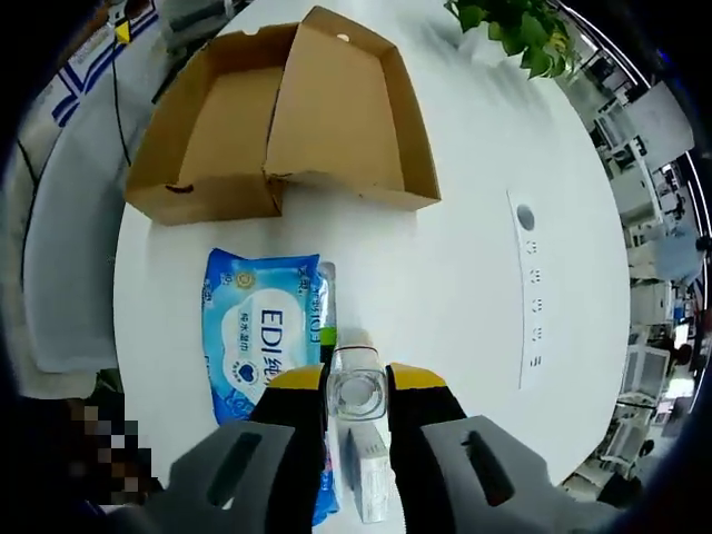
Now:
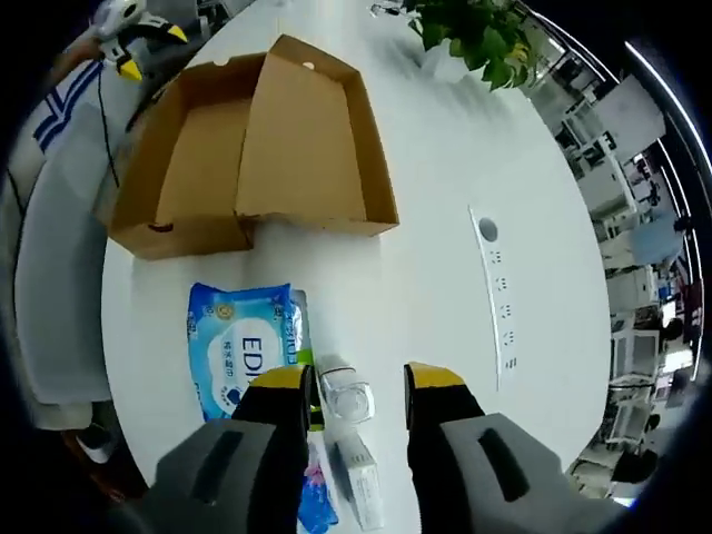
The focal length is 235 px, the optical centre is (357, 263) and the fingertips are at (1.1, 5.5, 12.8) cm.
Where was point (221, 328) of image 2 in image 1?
[240, 298]
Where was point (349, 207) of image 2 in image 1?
[387, 176]
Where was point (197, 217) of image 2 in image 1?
[221, 177]
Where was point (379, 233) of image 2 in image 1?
[417, 209]
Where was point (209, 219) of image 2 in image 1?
[234, 179]
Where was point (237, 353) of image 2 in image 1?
[254, 326]
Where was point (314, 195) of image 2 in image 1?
[351, 160]
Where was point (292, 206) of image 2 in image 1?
[327, 165]
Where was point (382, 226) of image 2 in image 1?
[422, 201]
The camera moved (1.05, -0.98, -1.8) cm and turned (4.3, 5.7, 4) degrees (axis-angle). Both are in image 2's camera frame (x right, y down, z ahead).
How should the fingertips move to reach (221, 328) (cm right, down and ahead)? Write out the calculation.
Match in image 1: (240, 298)
Lens distortion: too large to triangulate
Estimated depth ≈ 18.5 cm
Right of the camera ≈ -12.5 cm
Down from the camera ≈ 6.1 cm
From the fingertips = (right, down, depth) - fingertips = (-12.5, 6.1, 18.5) - (1.1, 5.5, 12.8) = (-13.6, 0.6, 5.7) cm
If I closed now, would that point be between the fingertips? no
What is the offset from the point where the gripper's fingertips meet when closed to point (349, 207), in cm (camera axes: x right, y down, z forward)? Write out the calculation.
Match in image 1: (387, 176)
Lens distortion: too large to triangulate
Estimated depth ≈ 25.3 cm
Right of the camera = (x - centre x) · depth / focal length = (349 - 357) · 25.3 / 235 = -0.9 cm
Down from the camera = (y - centre y) · depth / focal length = (207 - 263) · 25.3 / 235 = -6.0 cm
From the fingertips = (right, down, depth) - fingertips = (-0.9, -6.0, 25.3) - (1.1, 5.5, 12.8) = (-2.0, -11.5, 12.5) cm
If I closed now, would that point be between the fingertips? no
